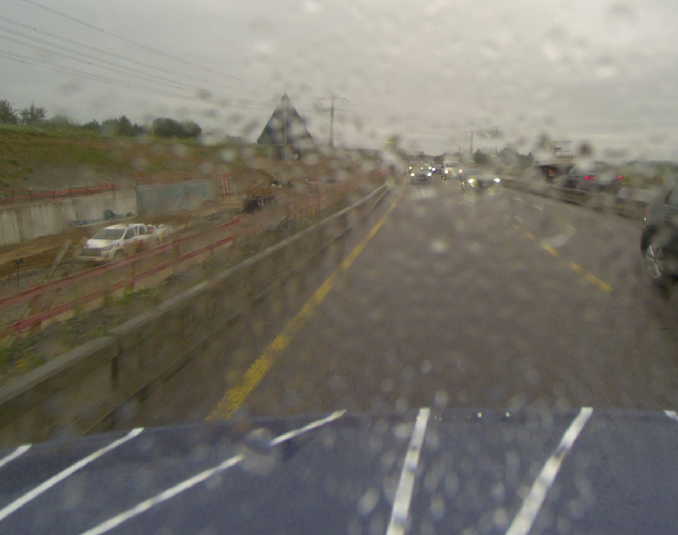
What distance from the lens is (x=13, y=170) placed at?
1745 inches

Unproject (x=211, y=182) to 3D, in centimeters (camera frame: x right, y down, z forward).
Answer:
(-1646, -1175, 6846)

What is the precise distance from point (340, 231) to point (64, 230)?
38979 millimetres

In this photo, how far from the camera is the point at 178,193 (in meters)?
60.0

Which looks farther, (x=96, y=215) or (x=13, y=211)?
(x=96, y=215)

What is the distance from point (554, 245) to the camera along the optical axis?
9038mm

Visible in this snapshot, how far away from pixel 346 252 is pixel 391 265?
152cm

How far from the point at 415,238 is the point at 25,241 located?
123ft

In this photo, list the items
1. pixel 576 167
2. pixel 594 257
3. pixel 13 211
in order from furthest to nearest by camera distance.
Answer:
pixel 13 211 > pixel 576 167 > pixel 594 257

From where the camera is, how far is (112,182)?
173 ft

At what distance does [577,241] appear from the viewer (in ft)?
30.8

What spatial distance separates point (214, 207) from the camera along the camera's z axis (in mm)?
57386

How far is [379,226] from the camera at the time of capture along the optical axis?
1310 cm

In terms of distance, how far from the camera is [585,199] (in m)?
15.3

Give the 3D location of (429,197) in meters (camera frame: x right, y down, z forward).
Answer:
(4.70, -3.44, 23.47)

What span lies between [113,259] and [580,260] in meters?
23.3

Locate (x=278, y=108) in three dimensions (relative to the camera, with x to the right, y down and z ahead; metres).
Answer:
(-1.16, -3.22, 9.71)

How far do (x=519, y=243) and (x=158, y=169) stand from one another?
59.7m

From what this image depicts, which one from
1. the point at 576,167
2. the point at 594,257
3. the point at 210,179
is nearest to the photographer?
the point at 594,257

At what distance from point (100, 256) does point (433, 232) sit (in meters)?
19.1

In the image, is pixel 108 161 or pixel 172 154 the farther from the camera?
pixel 172 154

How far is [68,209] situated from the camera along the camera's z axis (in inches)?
1730

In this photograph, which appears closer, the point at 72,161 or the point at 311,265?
the point at 311,265
